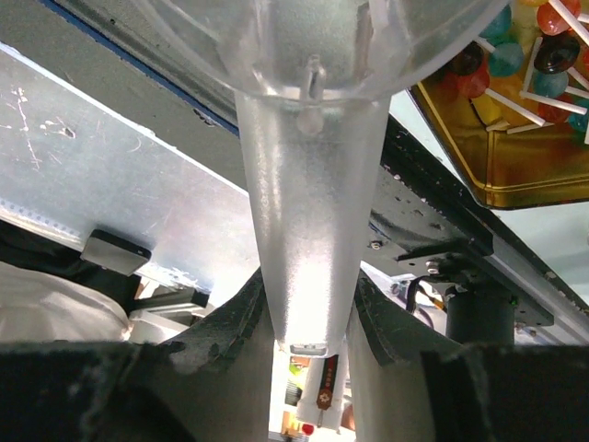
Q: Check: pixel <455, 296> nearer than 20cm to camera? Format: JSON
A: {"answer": false}
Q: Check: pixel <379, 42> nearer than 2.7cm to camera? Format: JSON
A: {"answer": false}
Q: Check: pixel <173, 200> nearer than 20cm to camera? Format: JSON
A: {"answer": false}
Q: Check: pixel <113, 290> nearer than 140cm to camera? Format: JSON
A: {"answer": true}
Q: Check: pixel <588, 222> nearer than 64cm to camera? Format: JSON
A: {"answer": true}
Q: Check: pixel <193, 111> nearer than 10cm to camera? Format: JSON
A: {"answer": false}
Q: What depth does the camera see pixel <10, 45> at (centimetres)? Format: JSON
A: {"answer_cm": 24.8}
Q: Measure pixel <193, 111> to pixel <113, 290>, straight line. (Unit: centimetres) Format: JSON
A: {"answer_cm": 76.7}
